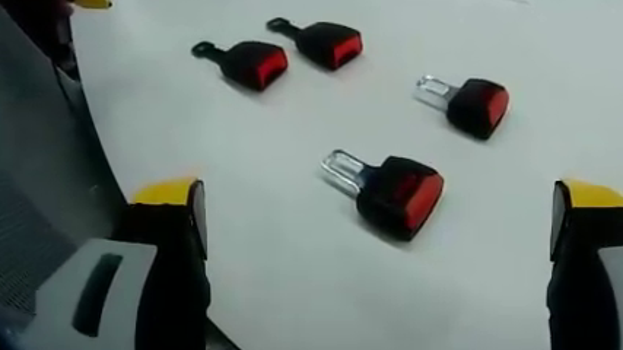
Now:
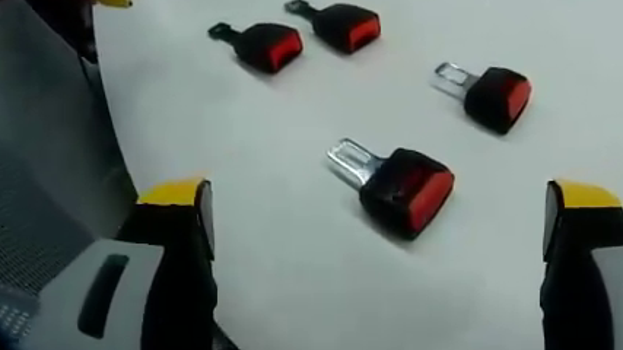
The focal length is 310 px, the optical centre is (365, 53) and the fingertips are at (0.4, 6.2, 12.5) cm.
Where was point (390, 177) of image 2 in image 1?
[384, 183]
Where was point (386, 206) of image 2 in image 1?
[382, 210]
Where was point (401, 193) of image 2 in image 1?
[398, 197]
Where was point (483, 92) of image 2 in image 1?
[464, 102]
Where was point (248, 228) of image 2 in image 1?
[247, 237]
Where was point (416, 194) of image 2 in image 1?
[411, 197]
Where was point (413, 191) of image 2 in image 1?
[408, 195]
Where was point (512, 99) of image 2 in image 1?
[492, 108]
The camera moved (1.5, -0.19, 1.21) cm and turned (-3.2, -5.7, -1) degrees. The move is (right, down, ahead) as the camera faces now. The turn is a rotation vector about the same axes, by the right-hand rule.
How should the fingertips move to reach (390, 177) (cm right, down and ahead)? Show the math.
Match in image 1: (384, 183)
Lens distortion: small
With the camera's turn undone = (384, 183) rotated by (3.2, 5.7, 1) degrees = (412, 165)
Disparity in x = 412 − 390 = 22 px
Pixels from centre = 412 − 365 = 47 px
Depth = (focal length × move right − pixels from centre × move ahead) ÷ disparity = (310 × 1.5 − 47 × 1.21) ÷ 22 = (465 − 56.87) ÷ 22 = 408.13 ÷ 22 = 18.6 cm
Right of the camera ≈ 1.6 cm
Down from the camera ≈ 7.9 cm
Offset = (right, down, depth) − fingertips = (1.6, 7.9, 18.6) − (0.4, 6.2, 12.5) = (1.2, 1.7, 6.1) cm
Between the fingers? no
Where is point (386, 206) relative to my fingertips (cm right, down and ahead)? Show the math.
Match in image 1: (382, 210)
Lens distortion: significant, but it mostly cancels in the depth
With the camera's turn undone = (382, 210) rotated by (3.2, 5.7, 1) degrees = (410, 191)
Disparity in x = 410 − 386 = 24 px
Pixels from centre = 410 − 365 = 45 px
Depth = (focal length × move right − pixels from centre × move ahead) ÷ disparity = (310 × 1.5 − 45 × 1.21) ÷ 24 = (465 − 54.45) ÷ 24 = 410.55 ÷ 24 = 17.1 cm
Right of the camera ≈ 1.2 cm
Down from the camera ≈ 9.3 cm
Offset = (right, down, depth) − fingertips = (1.2, 9.3, 17.1) − (0.4, 6.2, 12.5) = (0.8, 3.1, 4.6) cm
Between the fingers? no
